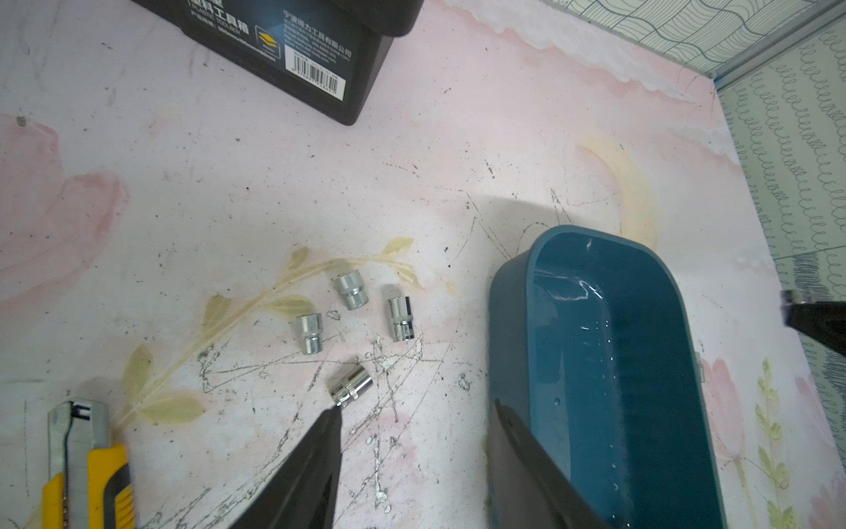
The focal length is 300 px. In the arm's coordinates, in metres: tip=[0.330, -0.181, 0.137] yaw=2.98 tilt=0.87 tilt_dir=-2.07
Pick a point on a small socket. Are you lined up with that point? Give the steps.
Small socket: at (348, 283)
Spot straight below the gripper: (357, 396)
Gap right in the picture ~ -0.011 m
Gap up in the picture ~ 0.067 m
Picture right, in the arm's axes = (cos(yaw), sin(yaw)) = (cos(2.98), sin(2.98)) = (-0.987, 0.161)
Picture up, in the arm's axes = (-sin(yaw), cos(yaw)) = (-0.161, -0.987)
Move = gap right * picture right + gap up * picture up = -0.011 * (-0.987, 0.161) + 0.067 * (-0.161, -0.987) = (0.000, -0.068) m
Target = tip + move = (0.330, -0.181) + (0.000, -0.068) = (0.330, -0.249) m
Length of the move = sqrt(0.000**2 + (-0.068)**2) = 0.068 m
Lined up (within 0.02 m)? 0.068 >= 0.02, so no
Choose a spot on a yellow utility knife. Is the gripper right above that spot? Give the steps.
Yellow utility knife: at (86, 493)
Spot straight below the gripper: (357, 396)
Gap right in the picture ~ -0.122 m
Gap up in the picture ~ -0.034 m
Picture right, in the arm's axes = (cos(yaw), sin(yaw)) = (cos(2.98), sin(2.98)) = (-0.987, 0.161)
Picture up, in the arm's axes = (-sin(yaw), cos(yaw)) = (-0.161, -0.987)
Move = gap right * picture right + gap up * picture up = -0.122 * (-0.987, 0.161) + (-0.034) * (-0.161, -0.987) = (0.126, 0.014) m
Target = tip + move = (0.330, -0.181) + (0.126, 0.014) = (0.456, -0.167) m
Length of the move = sqrt(0.126**2 + 0.014**2) = 0.127 m
Lined up (within 0.02 m)? 0.127 >= 0.02, so no
